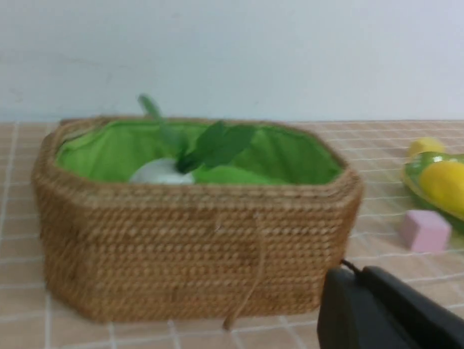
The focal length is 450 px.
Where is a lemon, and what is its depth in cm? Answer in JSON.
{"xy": [454, 185], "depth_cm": 53.3}
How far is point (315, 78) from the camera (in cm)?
82.0
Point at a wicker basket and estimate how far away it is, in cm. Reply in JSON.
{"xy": [198, 251], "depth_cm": 33.5}
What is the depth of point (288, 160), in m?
0.453
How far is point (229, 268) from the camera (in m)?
0.346
